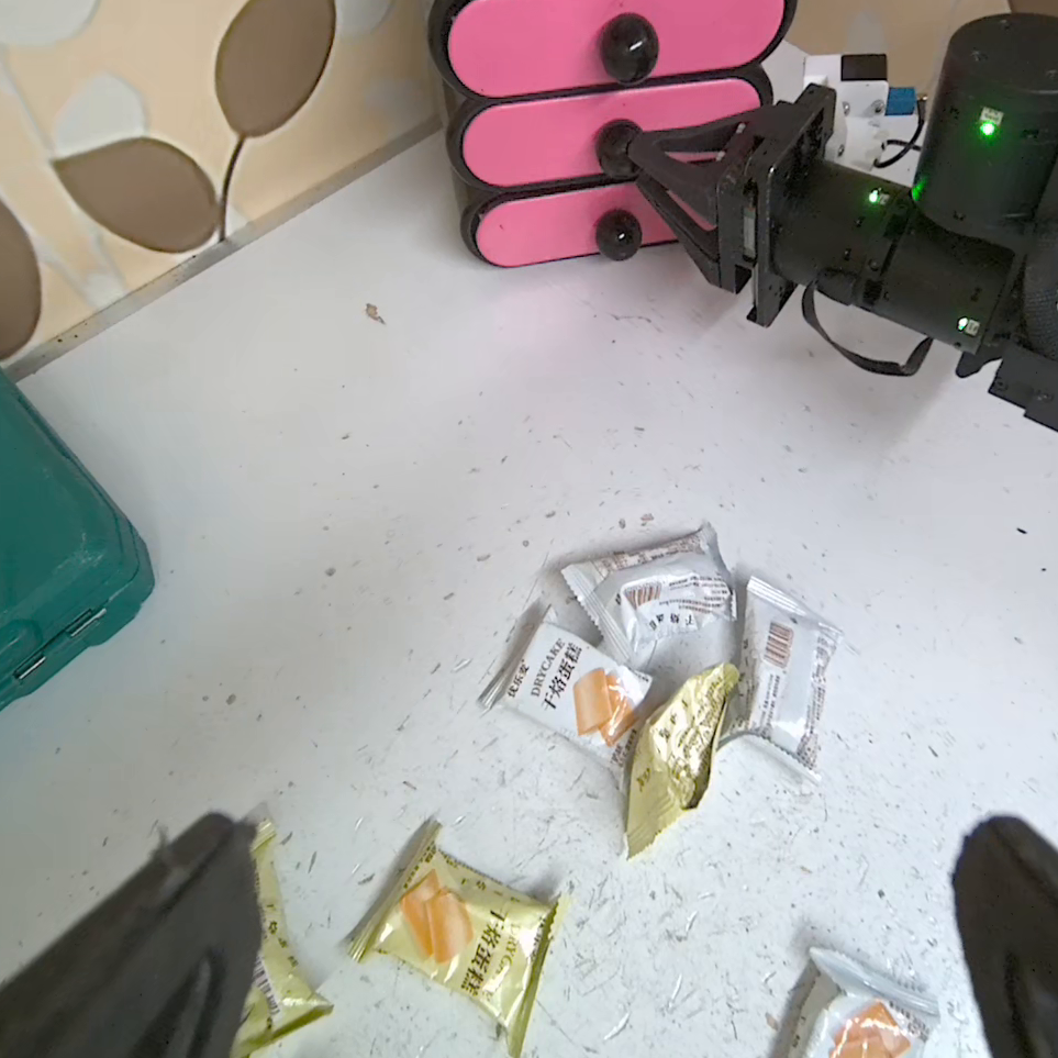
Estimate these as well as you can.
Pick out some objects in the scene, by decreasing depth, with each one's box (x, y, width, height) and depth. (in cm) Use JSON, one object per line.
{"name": "white snack packet", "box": [561, 523, 174, 143], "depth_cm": 36.2}
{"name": "white snack packet", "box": [722, 577, 120, 199], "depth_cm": 35.8}
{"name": "white snack packet", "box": [481, 616, 169, 166], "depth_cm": 34.7}
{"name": "gold snack packet", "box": [626, 664, 112, 193], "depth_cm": 31.8}

